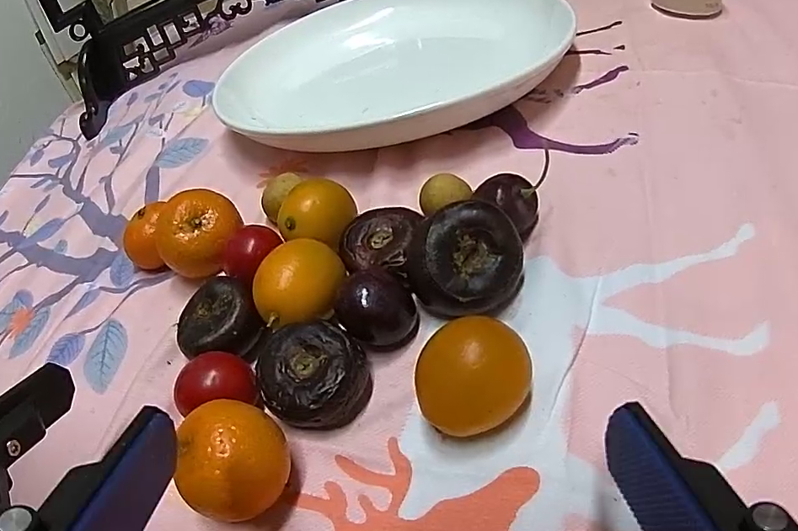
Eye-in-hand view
[request] Width of the dark wrinkled fruit @ (x=314, y=375) please.
[reply] 4.1 centimeters.
[request] Taking depth into account, what's the distance between the white plate @ (x=403, y=64) and the orange fruit @ (x=234, y=463)?
[reply] 30.5 centimeters.
[request] Please compare the orange fruit @ (x=234, y=463) and the dark wrinkled fruit @ (x=314, y=375) and say which is nearer to the camera.
[reply] The orange fruit.
[request] What's the depth to the white plate?
[reply] 36.0 centimeters.
